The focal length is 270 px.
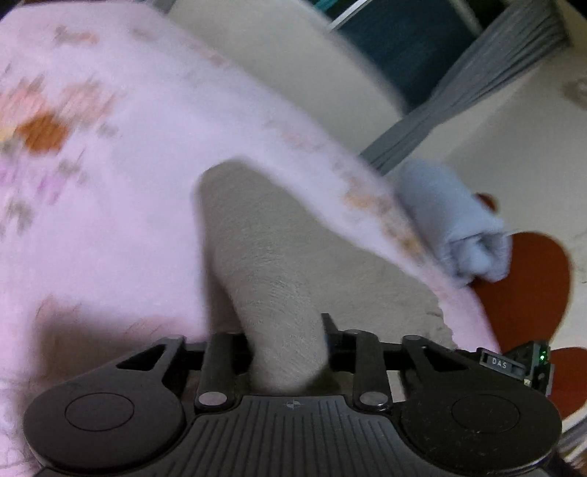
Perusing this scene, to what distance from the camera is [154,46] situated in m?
0.415

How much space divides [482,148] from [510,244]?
821mm

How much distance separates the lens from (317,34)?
112.9cm

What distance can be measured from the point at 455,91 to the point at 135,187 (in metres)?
1.845

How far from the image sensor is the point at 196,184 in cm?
23.5

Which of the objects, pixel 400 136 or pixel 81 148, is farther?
pixel 400 136

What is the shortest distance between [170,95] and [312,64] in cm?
126.2

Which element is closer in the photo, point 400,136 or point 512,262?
point 512,262

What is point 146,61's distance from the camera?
337 millimetres

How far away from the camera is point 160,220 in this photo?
0.590ft

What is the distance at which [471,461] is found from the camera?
3.6cm

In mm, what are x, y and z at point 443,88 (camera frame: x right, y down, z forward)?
(923, -1045, 1308)

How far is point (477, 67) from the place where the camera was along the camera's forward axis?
114.0 cm

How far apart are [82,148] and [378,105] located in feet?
5.520

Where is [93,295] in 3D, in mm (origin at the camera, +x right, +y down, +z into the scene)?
(-104, 21, 114)

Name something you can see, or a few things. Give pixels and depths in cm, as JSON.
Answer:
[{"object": "red heart-shaped mat", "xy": [528, 286], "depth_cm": 91.7}, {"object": "grey curtain", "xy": [459, 95], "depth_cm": 129.1}]

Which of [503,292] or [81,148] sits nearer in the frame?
[81,148]

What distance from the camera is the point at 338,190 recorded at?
1.801 feet
